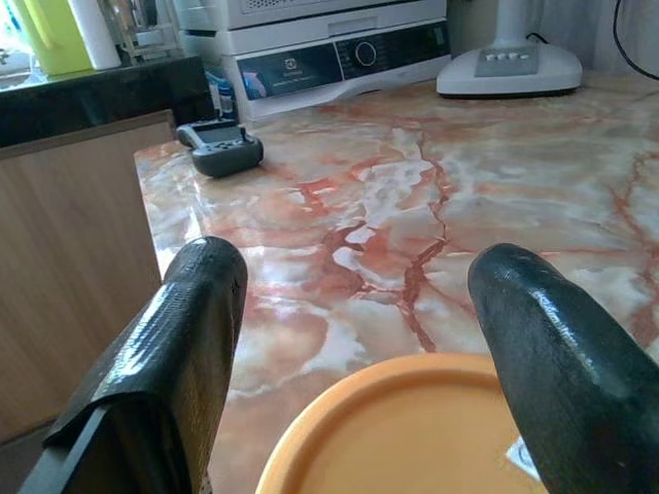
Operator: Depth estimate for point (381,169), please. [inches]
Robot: 19.5 in
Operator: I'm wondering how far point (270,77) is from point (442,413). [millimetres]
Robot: 840 mm
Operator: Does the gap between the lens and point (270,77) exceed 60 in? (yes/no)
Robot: No
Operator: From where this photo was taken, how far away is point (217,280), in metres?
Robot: 0.085 m
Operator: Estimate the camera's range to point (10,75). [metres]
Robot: 0.906 m
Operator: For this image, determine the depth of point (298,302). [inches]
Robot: 11.9 in
